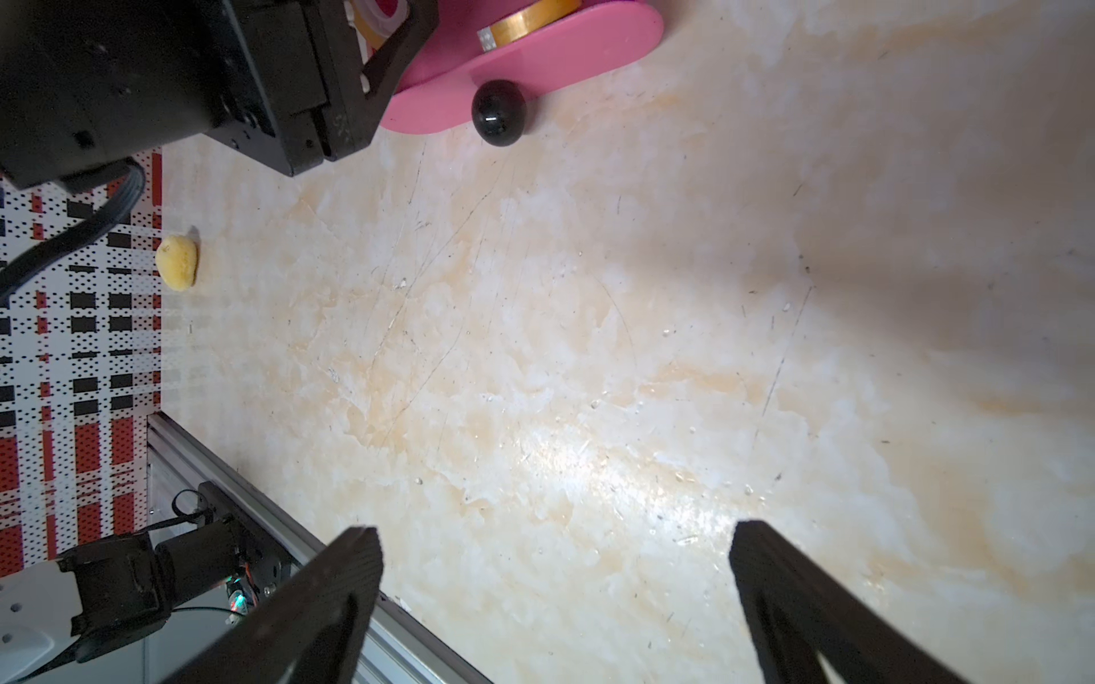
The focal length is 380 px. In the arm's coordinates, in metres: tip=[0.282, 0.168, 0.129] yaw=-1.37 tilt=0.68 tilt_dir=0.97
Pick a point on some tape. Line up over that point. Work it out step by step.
Tape: at (515, 32)
Going straight down, the gripper lands at: (665, 442)
Error right in the image ~ -0.055 m
Error up in the image ~ 0.182 m
Image right, in the arm's axes = (cos(yaw), sin(yaw)) = (cos(-1.37), sin(-1.37)) = (0.199, -0.980)
Image up, in the arm's axes = (-sin(yaw), cos(yaw)) = (0.980, 0.199)
Move = error right * image right + error up * image up = -0.055 * (0.199, -0.980) + 0.182 * (0.980, 0.199) = (0.167, 0.090) m
Goal = tip + move = (0.282, 0.168) + (0.167, 0.090) = (0.449, 0.258) m
Distance to move = sqrt(0.167**2 + 0.090**2) = 0.190 m
Lined up to begin with (within 0.02 m)? 0.190 >= 0.02, so no
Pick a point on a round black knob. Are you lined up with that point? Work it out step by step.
Round black knob: at (499, 110)
Going straight down, the gripper lands at: (665, 442)
Error right in the image ~ -0.078 m
Error up in the image ~ 0.164 m
Image right, in the arm's axes = (cos(yaw), sin(yaw)) = (cos(-1.37), sin(-1.37)) = (0.199, -0.980)
Image up, in the arm's axes = (-sin(yaw), cos(yaw)) = (0.980, 0.199)
Move = error right * image right + error up * image up = -0.078 * (0.199, -0.980) + 0.164 * (0.980, 0.199) = (0.145, 0.109) m
Goal = tip + move = (0.282, 0.168) + (0.145, 0.109) = (0.427, 0.277) m
Distance to move = sqrt(0.145**2 + 0.109**2) = 0.181 m
Lined up (within 0.02 m)? 0.181 >= 0.02, so no
